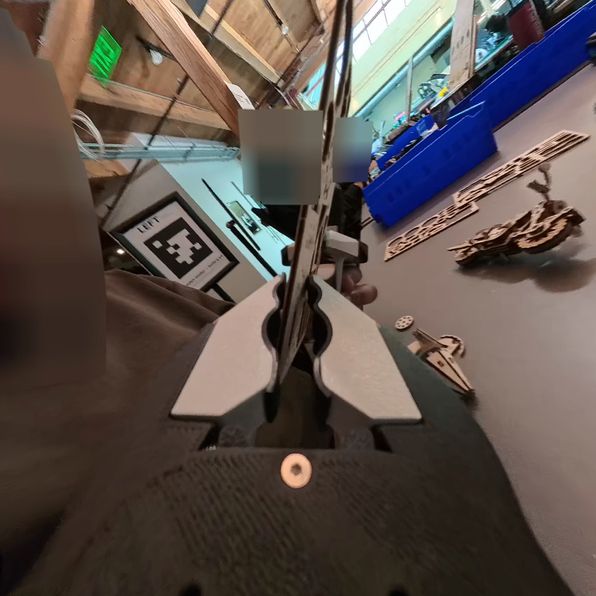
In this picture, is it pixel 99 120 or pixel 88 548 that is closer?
pixel 88 548

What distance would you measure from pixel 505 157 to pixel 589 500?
581 millimetres

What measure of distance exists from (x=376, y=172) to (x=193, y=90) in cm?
414.8

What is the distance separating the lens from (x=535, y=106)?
0.599 meters

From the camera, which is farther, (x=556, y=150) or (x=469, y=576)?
(x=556, y=150)

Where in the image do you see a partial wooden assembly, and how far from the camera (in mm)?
(440, 359), 194 mm

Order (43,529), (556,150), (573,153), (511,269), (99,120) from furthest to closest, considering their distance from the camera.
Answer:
(99,120) → (556,150) → (573,153) → (511,269) → (43,529)

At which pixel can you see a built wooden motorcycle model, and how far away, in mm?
[519,230], 242 mm

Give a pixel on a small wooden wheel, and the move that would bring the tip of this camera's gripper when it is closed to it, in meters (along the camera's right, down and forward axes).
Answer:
(404, 322), offset (0.129, 0.044, 0.152)

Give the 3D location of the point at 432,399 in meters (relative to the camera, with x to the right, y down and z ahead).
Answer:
(0.037, 0.028, 0.068)

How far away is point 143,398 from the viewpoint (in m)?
0.068

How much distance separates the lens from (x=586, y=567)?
3.99 inches

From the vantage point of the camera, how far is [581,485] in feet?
0.387

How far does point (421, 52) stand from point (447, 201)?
6.626 meters

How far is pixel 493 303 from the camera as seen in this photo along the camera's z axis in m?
0.236

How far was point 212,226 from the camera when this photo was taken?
429.2 cm

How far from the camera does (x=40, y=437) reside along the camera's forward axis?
212 mm

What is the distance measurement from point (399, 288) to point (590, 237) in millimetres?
195

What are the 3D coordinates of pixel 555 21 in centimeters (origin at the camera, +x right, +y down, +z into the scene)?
(212.5, -227.9, 206.2)

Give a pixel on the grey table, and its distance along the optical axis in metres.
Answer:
(534, 422), 0.148 metres

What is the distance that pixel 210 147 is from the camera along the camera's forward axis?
4789 millimetres
